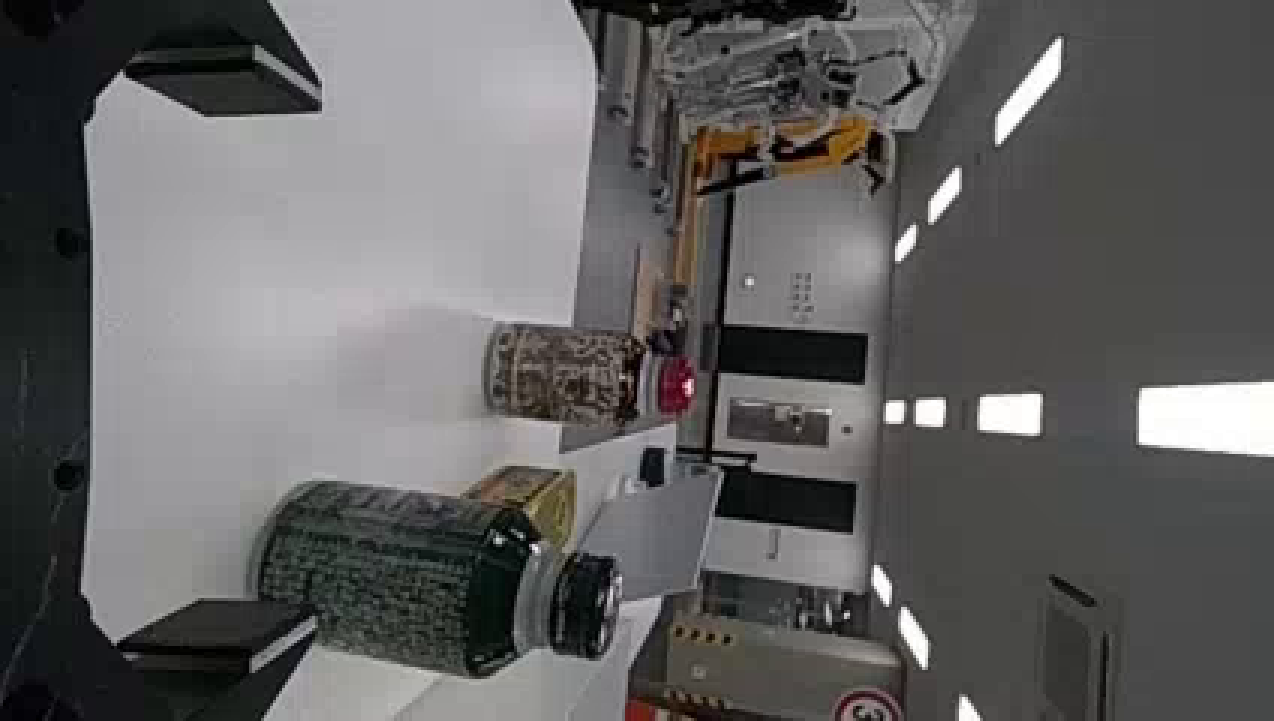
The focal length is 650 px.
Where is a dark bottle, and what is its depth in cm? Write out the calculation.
Location: (395, 575)
Edge pixels: (259, 560), (616, 607)
Size in the image = sqrt((616 - 259)**2 + (607 - 560)**2) = 360 px
Actual size ~ 13.8 cm
Distance from the camera = focal length * actual size / size in the image = 650 * 13.8 / 360 = 24.9 cm
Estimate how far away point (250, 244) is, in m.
0.234
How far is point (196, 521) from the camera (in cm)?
22.2
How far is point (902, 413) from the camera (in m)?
8.870
